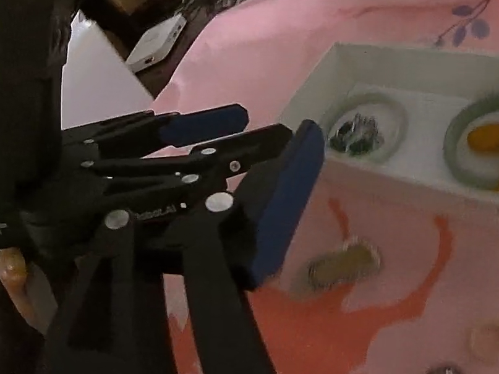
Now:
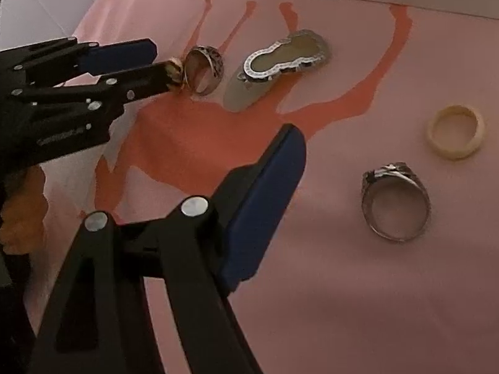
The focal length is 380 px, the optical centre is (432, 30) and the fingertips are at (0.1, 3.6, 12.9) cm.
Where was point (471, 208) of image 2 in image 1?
out of view
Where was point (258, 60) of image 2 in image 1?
[320, 267]
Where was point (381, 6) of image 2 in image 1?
[425, 217]
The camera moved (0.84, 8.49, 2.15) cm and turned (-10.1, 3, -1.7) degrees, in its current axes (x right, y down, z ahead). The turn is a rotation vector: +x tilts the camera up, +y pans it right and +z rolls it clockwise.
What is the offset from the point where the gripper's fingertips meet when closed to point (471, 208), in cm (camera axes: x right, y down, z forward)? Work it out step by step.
Match in image 1: out of view, so can't triangulate
Estimated depth ≈ 11.9 cm
Right of the camera ≈ 1.3 cm
Down from the camera ≈ 6.0 cm
From the fingertips = (right, down, depth) − fingertips = (1.3, 6.0, 11.9) − (0.1, 3.6, 12.9) = (1.2, 2.4, -1.0) cm
Is that point where the fingertips would close? no
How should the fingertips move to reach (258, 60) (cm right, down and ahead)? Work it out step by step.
Match in image 1: (320, 267)
Lens distortion: too large to triangulate
Estimated depth ≈ 17.2 cm
Right of the camera ≈ -8.5 cm
Down from the camera ≈ 1.5 cm
From the fingertips = (right, down, depth) − fingertips = (-8.5, 1.5, 17.2) − (0.1, 3.6, 12.9) = (-8.6, -2.1, 4.3) cm
Is that point where the fingertips would close? no
